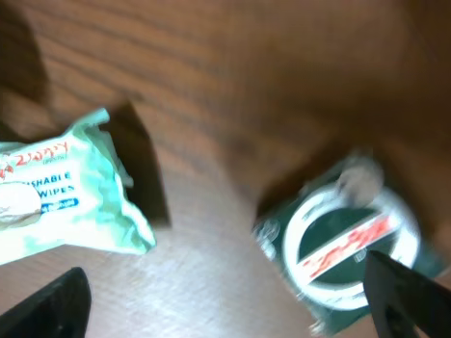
(1) In this picture, how far from the camera is the pale green packet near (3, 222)? In centimetres, please. Just the number.
Solution: 15
(2) how much to nudge the hand left or right for the pale green packet
In centimetres, please.
Solution: left 10
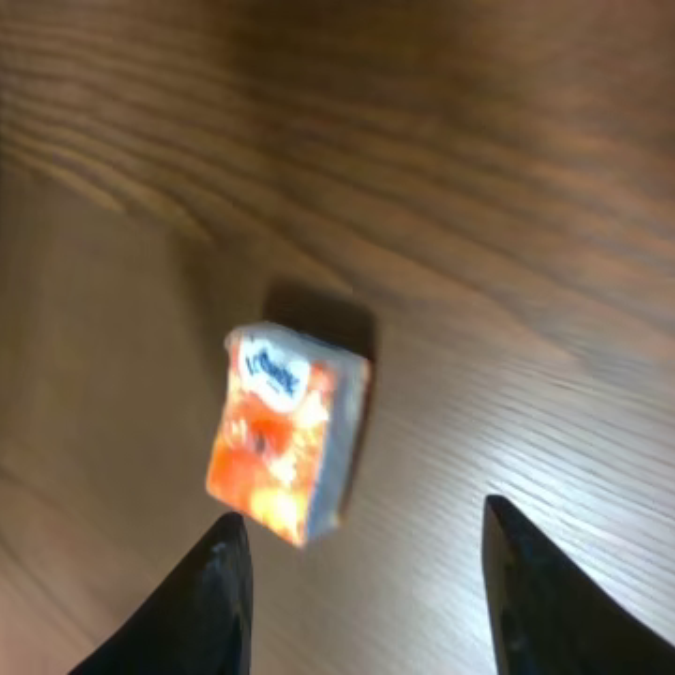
(3) In this picture, how far from the camera is the snack bag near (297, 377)? In centimetres, please. Just the number.
Solution: 22
(4) how much to nudge the hand left or right for the snack bag
In centimetres, please.
Solution: left 2
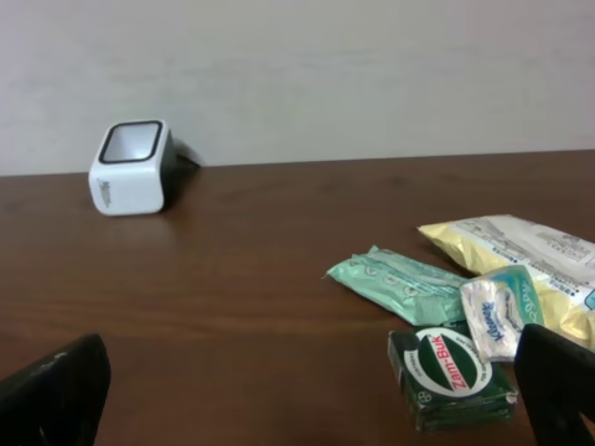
(5) In this picture, how far from the camera is the packet near (410, 286)? In centimetres, please. Just the number.
Solution: 32
(6) how much to nudge the hand left or right for the dark green Zam-Buk ointment box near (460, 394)
In centimetres, please.
Solution: right 9
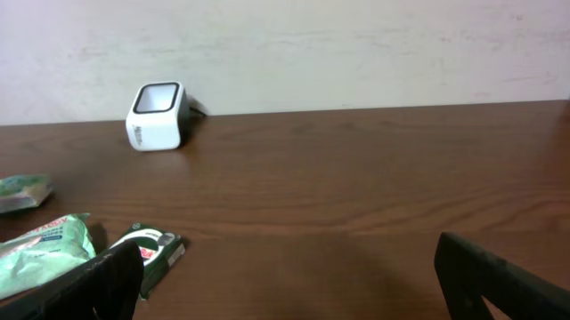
(7) In this picture, how far from the camera is the dark green Zam-Buk ointment box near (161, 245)? In centimetres, please. Just the number.
Solution: 28
(8) how much to nudge the hand left or right for the pale green packet near (40, 254)
In centimetres, please.
Solution: left 23
